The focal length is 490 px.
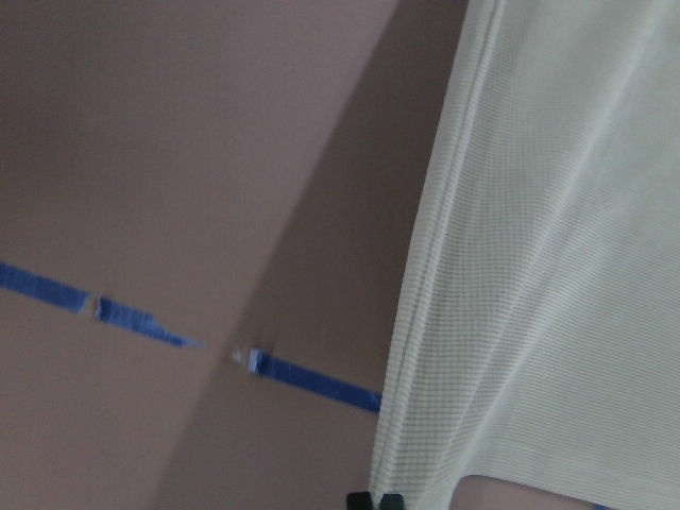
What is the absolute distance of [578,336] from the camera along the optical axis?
0.265m

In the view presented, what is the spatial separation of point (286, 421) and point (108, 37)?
192mm

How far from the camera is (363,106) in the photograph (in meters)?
0.245

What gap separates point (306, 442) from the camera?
244mm

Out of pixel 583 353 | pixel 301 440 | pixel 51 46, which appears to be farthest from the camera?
pixel 583 353

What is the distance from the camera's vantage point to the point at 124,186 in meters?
0.218

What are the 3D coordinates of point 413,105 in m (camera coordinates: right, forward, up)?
(0.037, 0.252, 0.077)

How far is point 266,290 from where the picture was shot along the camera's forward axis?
23.5 cm

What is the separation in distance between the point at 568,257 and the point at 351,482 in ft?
0.530

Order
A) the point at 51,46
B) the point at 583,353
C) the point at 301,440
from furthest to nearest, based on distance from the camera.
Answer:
the point at 583,353
the point at 301,440
the point at 51,46

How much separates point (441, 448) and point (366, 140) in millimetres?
146

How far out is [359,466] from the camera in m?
0.252

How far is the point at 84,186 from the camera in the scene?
0.701ft

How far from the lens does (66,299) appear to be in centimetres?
21.4

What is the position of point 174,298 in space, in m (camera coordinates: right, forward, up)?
(-0.076, 0.225, -0.018)

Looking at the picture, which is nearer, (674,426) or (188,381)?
(188,381)

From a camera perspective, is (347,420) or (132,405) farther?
(347,420)

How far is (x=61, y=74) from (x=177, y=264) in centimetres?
9.4

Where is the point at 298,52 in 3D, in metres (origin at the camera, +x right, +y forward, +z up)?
(-0.020, 0.236, 0.098)

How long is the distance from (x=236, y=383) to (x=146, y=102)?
0.440 ft

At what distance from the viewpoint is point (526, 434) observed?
0.842 ft

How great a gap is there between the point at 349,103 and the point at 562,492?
23.1cm

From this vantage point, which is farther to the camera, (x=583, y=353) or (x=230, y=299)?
(x=583, y=353)
